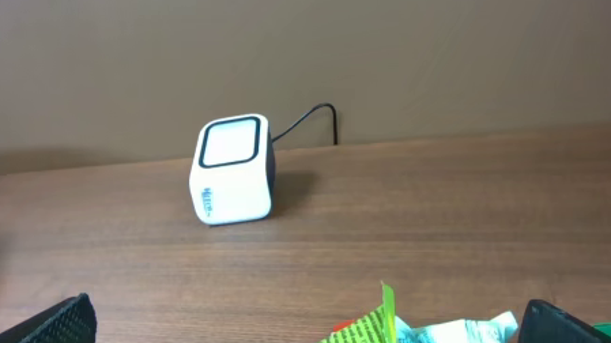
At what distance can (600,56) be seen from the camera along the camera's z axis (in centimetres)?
52.1

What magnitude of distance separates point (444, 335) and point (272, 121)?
1.462 ft

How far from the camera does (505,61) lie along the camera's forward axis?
54.7 cm

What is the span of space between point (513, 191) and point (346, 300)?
0.728ft

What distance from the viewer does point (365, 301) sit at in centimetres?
35.9

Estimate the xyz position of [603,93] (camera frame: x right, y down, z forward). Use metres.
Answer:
(0.372, -0.098, 0.541)

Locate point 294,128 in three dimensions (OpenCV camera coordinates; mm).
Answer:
(-16, -64, 659)

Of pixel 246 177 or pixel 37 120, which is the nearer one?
pixel 246 177

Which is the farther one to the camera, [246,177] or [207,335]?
[246,177]

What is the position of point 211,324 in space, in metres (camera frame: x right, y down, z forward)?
(-0.078, 0.127, 0.371)

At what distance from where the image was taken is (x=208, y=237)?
49.2 centimetres

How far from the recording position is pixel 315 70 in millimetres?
607

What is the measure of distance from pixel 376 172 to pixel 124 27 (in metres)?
0.419

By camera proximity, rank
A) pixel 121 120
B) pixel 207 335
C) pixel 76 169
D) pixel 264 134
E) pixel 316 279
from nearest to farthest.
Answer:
pixel 207 335 < pixel 316 279 < pixel 264 134 < pixel 121 120 < pixel 76 169

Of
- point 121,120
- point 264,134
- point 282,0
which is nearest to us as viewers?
point 264,134

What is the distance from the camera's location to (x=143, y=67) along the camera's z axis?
2.171ft

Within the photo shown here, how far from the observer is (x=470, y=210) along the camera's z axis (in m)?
0.443

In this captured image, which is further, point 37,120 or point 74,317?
point 37,120

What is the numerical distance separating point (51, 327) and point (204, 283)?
1.160 feet

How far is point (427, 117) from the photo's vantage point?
606 mm

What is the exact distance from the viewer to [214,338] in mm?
356

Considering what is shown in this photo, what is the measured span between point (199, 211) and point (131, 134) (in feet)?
0.978

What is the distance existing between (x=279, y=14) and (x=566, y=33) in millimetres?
354
